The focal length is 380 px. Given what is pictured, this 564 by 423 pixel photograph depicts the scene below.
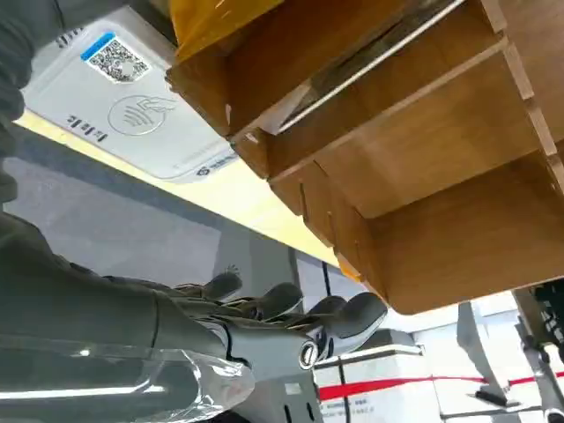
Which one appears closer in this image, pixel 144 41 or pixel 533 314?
pixel 144 41

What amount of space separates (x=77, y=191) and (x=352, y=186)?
1.565 meters

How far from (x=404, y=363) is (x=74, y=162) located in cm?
474.5

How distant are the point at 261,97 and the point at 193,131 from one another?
8.8 cm

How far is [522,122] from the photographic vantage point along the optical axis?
183 mm

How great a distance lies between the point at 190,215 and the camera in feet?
5.874

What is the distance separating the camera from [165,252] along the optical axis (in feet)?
6.933

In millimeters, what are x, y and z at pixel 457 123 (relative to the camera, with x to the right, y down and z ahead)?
(85, -43, 186)

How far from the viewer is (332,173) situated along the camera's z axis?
21.4cm

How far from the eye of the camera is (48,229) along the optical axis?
5.717ft

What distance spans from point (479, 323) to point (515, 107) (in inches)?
138.89

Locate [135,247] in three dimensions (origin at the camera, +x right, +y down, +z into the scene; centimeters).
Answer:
(-78.5, 19.1, 201.0)

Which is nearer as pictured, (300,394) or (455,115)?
(455,115)

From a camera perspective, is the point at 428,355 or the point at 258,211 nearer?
the point at 258,211

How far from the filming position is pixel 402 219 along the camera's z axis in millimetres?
228

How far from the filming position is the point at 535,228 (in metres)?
0.184

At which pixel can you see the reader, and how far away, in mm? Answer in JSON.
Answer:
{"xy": [128, 109], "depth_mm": 201}

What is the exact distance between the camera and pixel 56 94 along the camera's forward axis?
0.187m
